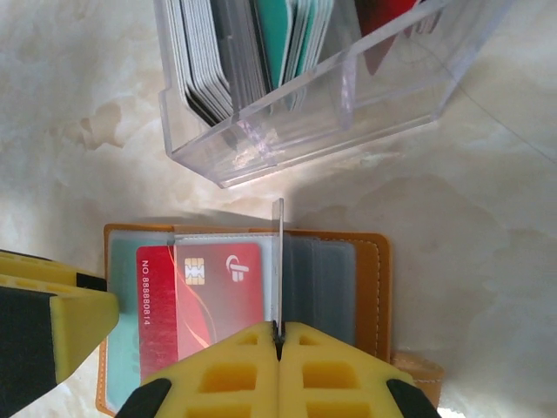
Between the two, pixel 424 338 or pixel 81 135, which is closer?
pixel 424 338

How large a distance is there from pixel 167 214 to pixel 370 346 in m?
0.113

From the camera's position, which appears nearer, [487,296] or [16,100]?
[487,296]

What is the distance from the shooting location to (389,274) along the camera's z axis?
0.385 ft

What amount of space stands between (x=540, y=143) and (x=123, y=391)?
0.664 feet

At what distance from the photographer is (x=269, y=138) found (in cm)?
10.8

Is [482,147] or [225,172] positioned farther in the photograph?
[225,172]

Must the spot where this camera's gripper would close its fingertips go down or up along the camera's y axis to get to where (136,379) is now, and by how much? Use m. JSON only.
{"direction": "down", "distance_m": 0.046}

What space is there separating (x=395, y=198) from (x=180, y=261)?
9.0 cm

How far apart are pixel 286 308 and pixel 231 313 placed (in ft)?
0.075

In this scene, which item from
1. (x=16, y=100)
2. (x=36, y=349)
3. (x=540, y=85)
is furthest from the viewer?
(x=16, y=100)

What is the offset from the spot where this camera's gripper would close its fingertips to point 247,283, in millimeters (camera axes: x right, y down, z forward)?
(-13, -8, 40)

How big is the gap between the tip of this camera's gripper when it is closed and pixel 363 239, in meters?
0.049

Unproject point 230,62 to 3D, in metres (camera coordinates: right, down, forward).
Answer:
(-0.013, -0.039, 0.090)

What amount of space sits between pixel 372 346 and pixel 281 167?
2.98 inches

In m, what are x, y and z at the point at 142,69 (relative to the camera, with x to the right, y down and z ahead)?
(-0.074, -0.078, 0.185)

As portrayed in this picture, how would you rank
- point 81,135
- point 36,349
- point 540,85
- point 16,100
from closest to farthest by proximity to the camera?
point 540,85 < point 36,349 < point 81,135 < point 16,100

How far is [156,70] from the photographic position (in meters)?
0.179

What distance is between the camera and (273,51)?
0.313 feet

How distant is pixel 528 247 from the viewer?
0.100 meters

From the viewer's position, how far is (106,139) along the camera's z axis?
200mm

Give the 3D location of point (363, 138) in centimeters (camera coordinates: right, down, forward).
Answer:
(3.1, -2.7, 12.5)

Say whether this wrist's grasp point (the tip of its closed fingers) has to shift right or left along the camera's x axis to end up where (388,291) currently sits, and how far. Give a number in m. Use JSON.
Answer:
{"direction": "right", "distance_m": 0.037}

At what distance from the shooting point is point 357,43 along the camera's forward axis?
68 millimetres

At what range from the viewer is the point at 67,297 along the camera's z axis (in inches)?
5.33

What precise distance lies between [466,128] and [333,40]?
0.197 ft

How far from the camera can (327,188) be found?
0.131 m
